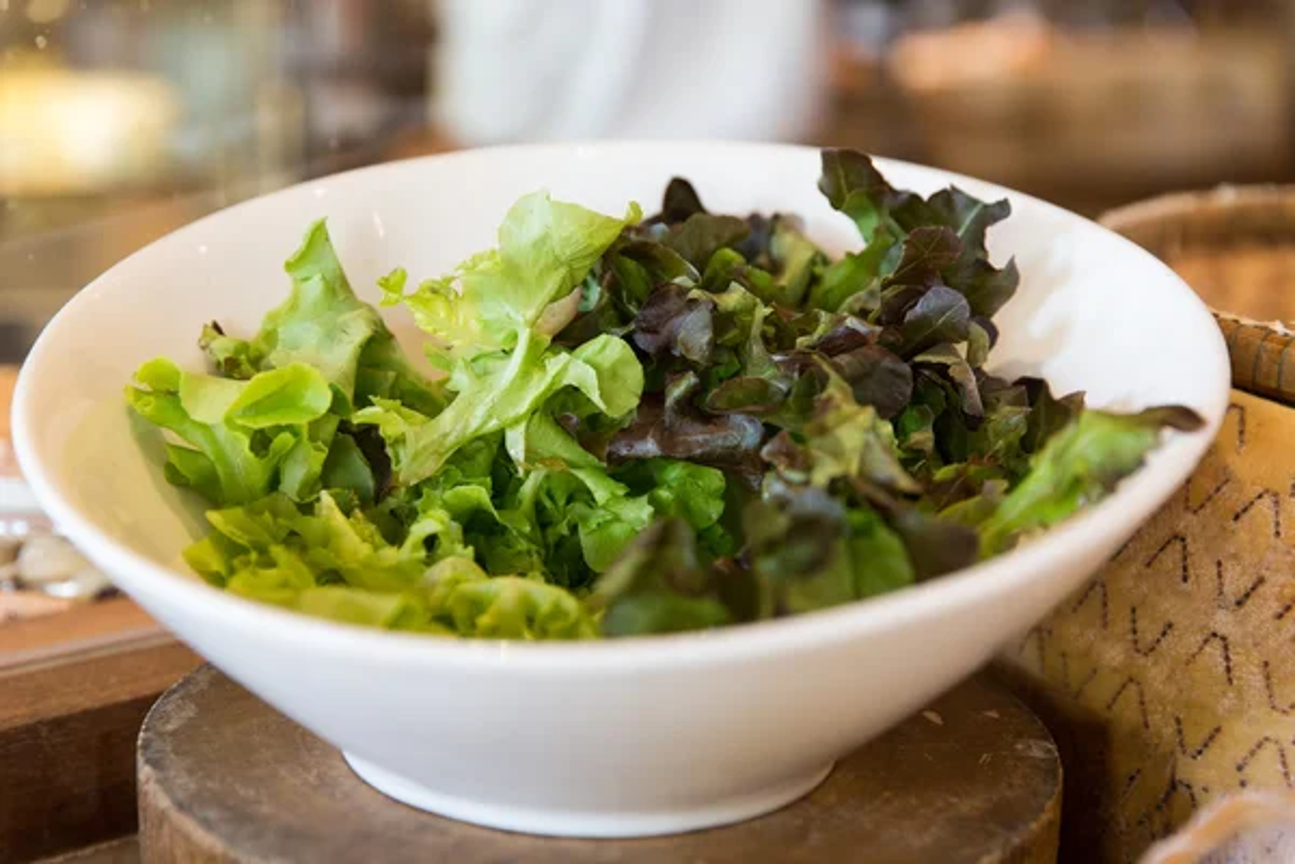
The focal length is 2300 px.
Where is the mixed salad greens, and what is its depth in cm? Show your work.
Position in the image: (637, 426)
Endpoints: (171, 461), (1181, 409)
Span in pixels = √((1181 - 171)² + (461 - 409)²) = 1011 px
Real span ≈ 28.0 cm
Distance from the camera = focal length · real span / span in pixels = 2300 · 28.0 / 1011 = 63.7 cm
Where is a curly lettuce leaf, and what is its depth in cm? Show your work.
Position in the image: (506, 398)
Endpoints: (385, 439), (633, 355)
Span in pixels = √((633 - 385)² + (439 - 355)²) = 262 px
Real span ≈ 7.3 cm
Distance from the camera = focal length · real span / span in pixels = 2300 · 7.3 / 262 = 64.1 cm
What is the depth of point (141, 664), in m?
0.718
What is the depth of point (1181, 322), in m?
0.635
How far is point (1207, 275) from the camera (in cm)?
84.0
